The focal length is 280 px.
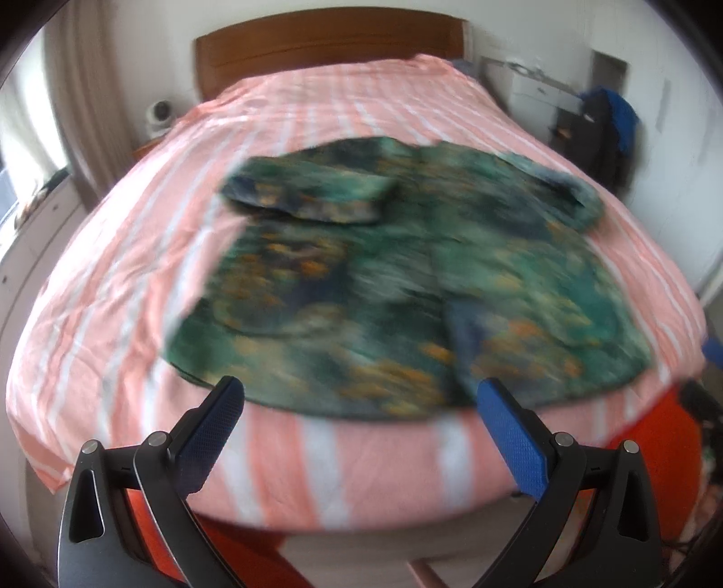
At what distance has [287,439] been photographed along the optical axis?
0.249 meters

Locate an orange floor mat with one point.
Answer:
(672,467)

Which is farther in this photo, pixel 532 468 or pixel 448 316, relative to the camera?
pixel 448 316

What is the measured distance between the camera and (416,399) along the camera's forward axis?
24.6 cm

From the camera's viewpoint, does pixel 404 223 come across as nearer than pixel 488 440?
No

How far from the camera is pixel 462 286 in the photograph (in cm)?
33.1

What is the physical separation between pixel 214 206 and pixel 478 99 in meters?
1.451

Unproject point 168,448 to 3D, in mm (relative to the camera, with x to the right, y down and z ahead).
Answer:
(-57, 45, 61)

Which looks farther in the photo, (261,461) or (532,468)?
(261,461)

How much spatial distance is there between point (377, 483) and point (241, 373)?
175 millimetres

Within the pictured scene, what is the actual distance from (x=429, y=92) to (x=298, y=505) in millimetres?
1653

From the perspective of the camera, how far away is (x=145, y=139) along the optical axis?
4.547 ft

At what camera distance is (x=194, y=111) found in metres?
1.280

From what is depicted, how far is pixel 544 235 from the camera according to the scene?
385mm

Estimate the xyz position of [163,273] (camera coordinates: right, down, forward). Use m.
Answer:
(-0.294, -0.041, 0.346)

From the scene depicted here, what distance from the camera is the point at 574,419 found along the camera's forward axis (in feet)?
0.780

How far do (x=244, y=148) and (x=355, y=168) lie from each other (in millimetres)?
366

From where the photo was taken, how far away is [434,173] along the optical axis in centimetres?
52.0

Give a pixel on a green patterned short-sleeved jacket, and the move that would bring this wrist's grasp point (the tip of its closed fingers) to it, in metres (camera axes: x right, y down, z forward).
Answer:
(384, 281), offset (0.032, -0.058, 0.210)
